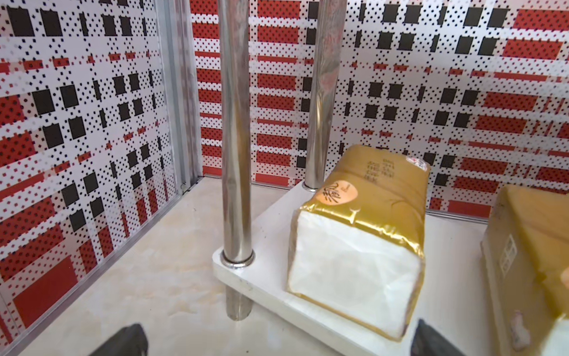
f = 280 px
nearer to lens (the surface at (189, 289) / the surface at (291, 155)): The surface at (189, 289)
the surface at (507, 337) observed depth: 170 mm
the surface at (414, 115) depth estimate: 472 mm
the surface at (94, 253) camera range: 366 mm
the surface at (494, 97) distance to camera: 438 mm
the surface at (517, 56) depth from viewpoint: 412 mm
